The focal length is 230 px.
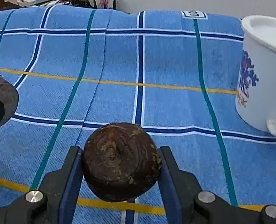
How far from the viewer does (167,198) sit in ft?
0.302

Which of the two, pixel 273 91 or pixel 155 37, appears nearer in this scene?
pixel 273 91

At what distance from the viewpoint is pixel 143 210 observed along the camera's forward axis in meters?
0.153

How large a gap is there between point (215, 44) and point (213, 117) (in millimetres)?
112

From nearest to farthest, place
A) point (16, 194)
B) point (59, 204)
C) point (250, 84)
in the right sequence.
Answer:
point (59, 204)
point (16, 194)
point (250, 84)

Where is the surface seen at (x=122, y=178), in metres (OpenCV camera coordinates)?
(-0.007, 0.030, 0.103)

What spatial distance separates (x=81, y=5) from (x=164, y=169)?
5.685ft

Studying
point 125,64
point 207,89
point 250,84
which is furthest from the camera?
point 125,64

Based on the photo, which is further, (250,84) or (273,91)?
(250,84)

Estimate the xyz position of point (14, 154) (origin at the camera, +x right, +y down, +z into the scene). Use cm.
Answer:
(-10.9, 4.0, 18.4)

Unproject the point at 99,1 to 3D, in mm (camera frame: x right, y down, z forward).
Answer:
(-261, -779, 1490)

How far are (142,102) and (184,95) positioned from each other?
5.1cm

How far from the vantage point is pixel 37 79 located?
27.2 centimetres

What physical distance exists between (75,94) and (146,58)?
103 millimetres

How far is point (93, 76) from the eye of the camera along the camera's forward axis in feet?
0.926

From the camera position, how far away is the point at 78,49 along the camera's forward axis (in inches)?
11.91

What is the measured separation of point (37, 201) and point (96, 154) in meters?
0.042

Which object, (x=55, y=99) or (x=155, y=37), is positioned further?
(x=155, y=37)

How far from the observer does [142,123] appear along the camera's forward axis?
220 mm

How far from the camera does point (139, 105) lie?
24.2 centimetres

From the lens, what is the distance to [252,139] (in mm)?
207

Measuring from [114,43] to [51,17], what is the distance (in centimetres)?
11.8

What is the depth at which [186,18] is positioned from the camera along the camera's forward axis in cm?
30.2
